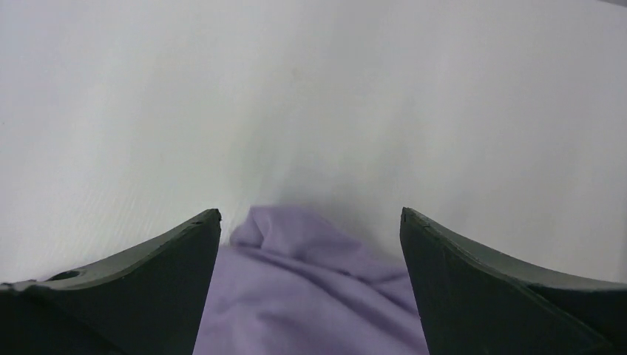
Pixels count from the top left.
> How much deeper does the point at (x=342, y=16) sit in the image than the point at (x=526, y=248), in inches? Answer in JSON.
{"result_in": 1.7}
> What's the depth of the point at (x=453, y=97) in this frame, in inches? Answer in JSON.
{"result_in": 10.5}
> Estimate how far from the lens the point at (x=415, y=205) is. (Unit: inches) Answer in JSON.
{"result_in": 10.1}
